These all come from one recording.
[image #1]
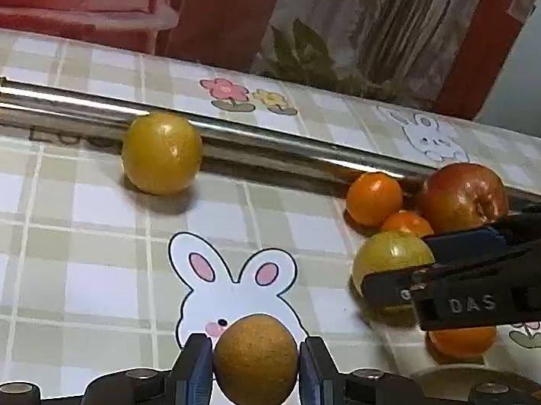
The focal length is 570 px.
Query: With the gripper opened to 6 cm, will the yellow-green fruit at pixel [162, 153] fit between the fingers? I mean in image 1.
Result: Yes
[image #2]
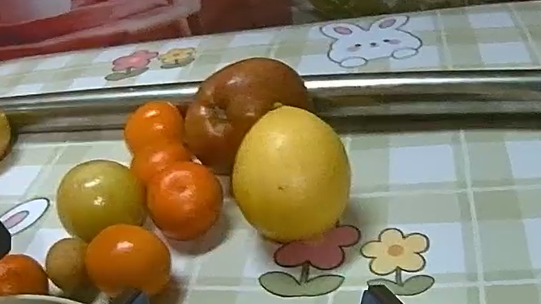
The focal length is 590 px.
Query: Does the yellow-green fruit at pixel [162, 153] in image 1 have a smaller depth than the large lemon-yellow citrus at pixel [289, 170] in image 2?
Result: No
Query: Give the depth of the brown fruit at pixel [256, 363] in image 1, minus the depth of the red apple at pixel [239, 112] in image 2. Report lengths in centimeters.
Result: -15.5 cm
